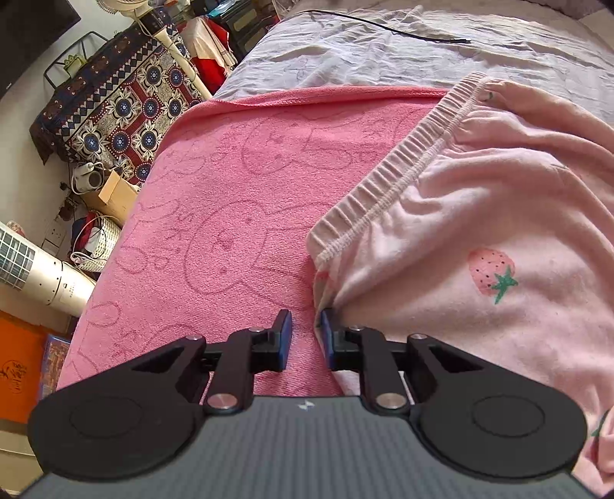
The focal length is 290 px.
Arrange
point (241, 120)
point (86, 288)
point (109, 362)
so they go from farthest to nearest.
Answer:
point (86, 288) > point (241, 120) > point (109, 362)

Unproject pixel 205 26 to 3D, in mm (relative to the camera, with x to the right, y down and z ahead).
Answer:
(-505, -1087, 1019)

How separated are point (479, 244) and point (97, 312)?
10.98 inches

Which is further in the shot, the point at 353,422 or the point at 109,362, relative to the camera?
the point at 109,362

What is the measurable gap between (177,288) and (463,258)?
0.601 ft

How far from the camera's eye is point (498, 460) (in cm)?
3.4

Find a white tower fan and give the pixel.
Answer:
(34,268)

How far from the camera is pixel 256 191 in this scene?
0.214 m

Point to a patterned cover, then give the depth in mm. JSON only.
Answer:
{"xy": [127, 107], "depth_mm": 861}

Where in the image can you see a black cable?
(449,41)

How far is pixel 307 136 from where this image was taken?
22.8cm

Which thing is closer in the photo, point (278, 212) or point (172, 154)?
point (278, 212)

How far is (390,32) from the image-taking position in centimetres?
30.3

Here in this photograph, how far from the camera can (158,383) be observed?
62 mm

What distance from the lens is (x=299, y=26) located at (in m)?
0.381

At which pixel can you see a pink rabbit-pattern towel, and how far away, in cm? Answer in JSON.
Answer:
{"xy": [230, 230], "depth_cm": 20.1}

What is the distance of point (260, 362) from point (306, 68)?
32.1cm

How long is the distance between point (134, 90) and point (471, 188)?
4.012ft

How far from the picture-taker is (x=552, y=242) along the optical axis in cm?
12.3

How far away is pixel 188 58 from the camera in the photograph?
1039 mm

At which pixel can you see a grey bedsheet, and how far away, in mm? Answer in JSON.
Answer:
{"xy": [383, 50], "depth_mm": 282}

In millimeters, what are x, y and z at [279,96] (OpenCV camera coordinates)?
(-28, -148, 249)
